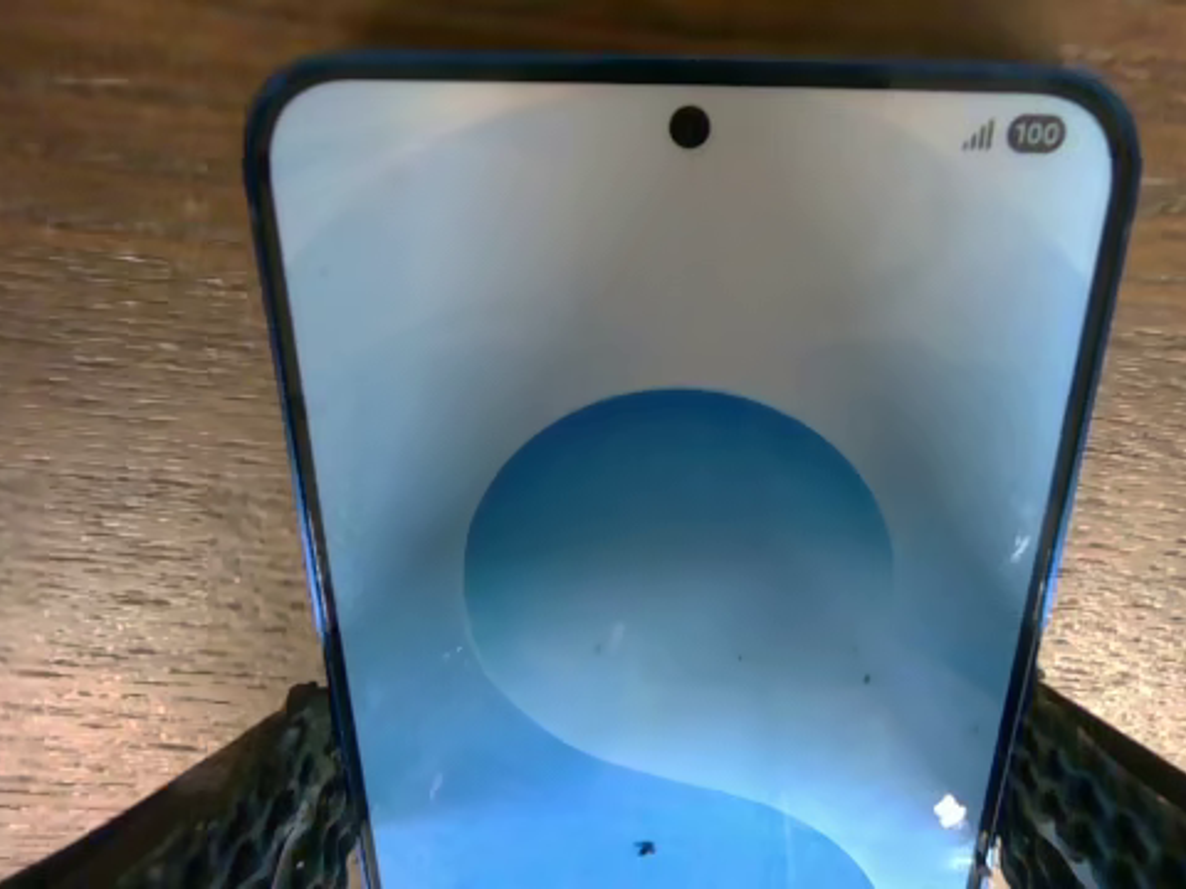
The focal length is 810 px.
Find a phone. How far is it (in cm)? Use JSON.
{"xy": [690, 300], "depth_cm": 6.6}
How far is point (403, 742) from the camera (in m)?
0.08
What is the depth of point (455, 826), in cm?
8.6
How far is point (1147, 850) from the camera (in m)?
0.07
